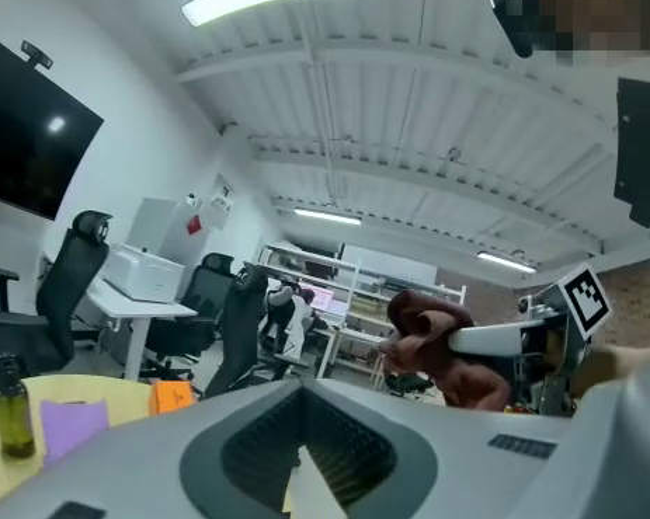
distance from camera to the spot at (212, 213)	3.31 m
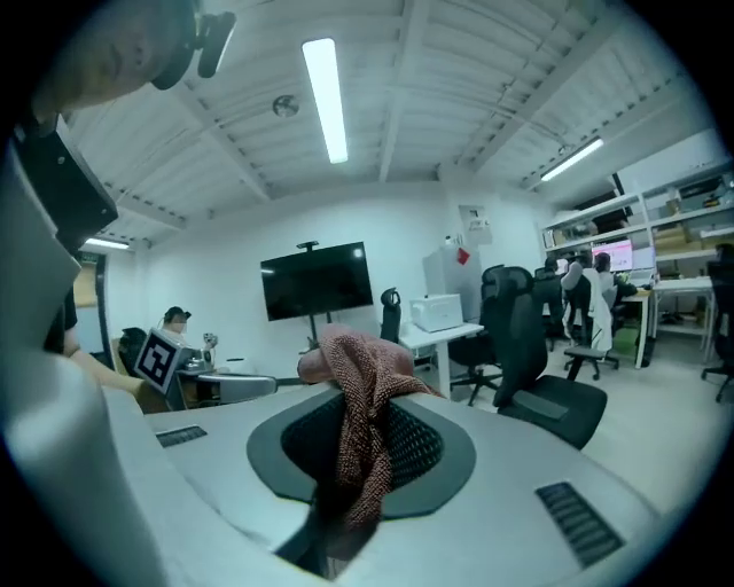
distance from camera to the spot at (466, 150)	2.46 m
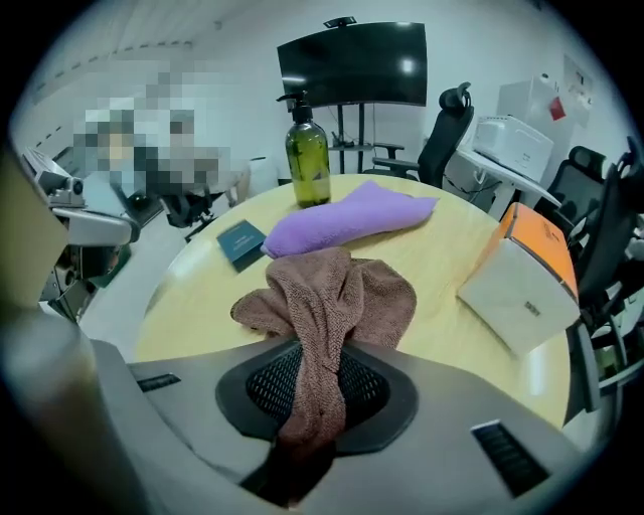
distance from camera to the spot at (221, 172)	1.66 m
